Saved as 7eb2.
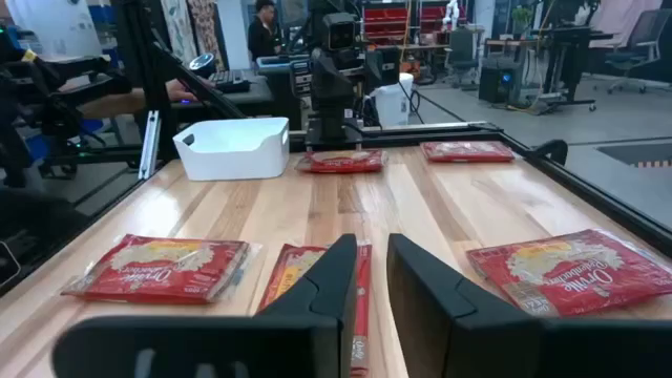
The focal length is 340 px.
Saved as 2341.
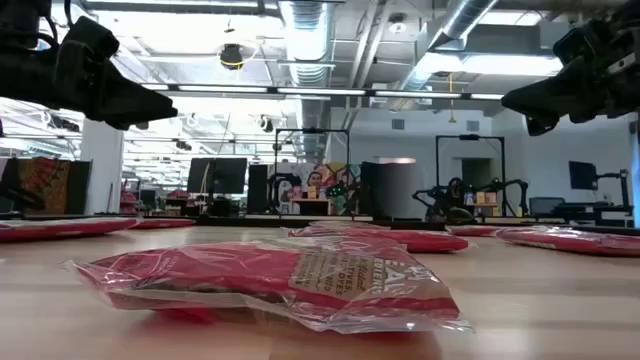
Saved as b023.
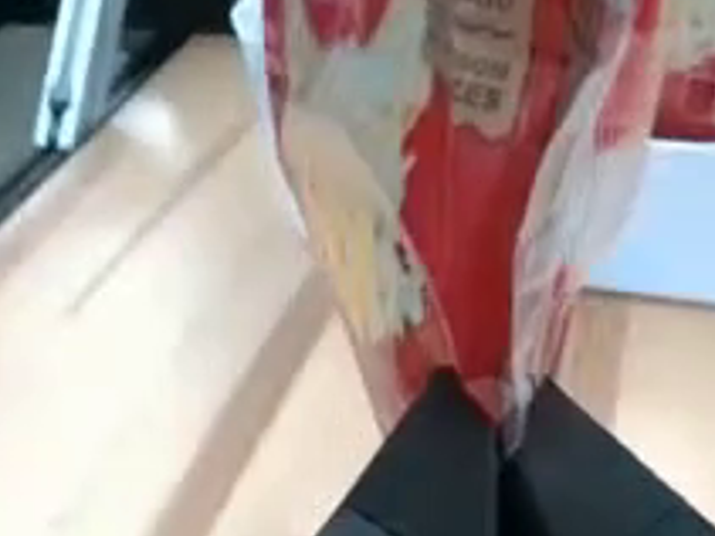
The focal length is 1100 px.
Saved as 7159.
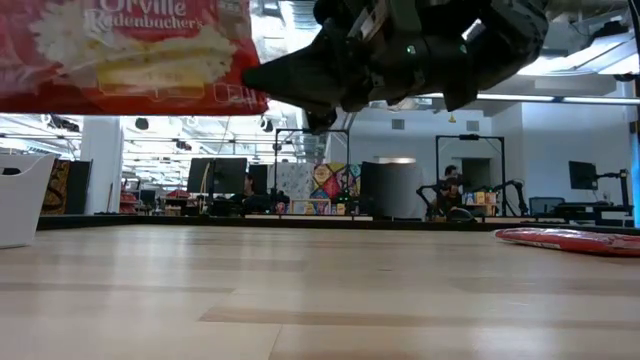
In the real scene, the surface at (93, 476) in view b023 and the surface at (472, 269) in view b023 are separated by 22.4 centimeters, point to point.
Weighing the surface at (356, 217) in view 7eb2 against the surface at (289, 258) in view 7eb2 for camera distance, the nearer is the surface at (289, 258) in view 7eb2.
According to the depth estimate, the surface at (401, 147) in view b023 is 10.2 centimeters from the camera.
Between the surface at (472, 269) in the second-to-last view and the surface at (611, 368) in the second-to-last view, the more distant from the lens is the surface at (611, 368) in the second-to-last view.
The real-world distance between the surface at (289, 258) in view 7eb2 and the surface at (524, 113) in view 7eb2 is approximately 437.7 centimeters.
